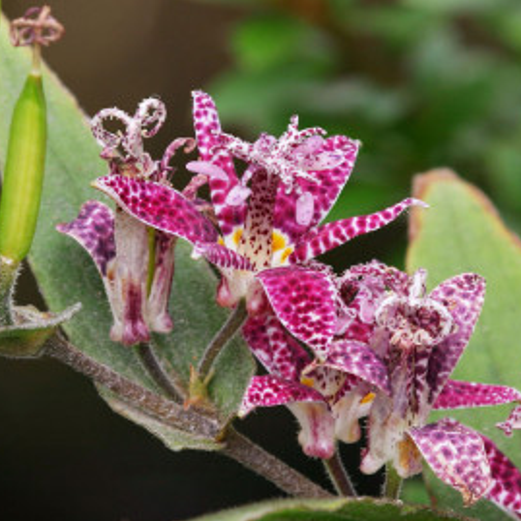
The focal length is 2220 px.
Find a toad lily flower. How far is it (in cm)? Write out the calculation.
Pixel: (254, 204)
Edge pixels: (95, 184), (421, 204)
Apparent size = √((421 − 95)² + (204 − 184)²) = 327 px
Real size ≈ 3.6 cm
Distance = focal length × real size / apparent size = 2220 × 3.6 / 327 = 24.4 cm
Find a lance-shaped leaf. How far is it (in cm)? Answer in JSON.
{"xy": [74, 262], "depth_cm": 25.6}
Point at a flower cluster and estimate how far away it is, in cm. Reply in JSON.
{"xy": [357, 330], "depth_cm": 24.3}
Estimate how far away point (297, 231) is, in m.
0.250
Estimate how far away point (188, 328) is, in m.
0.255
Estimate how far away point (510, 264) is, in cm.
27.0
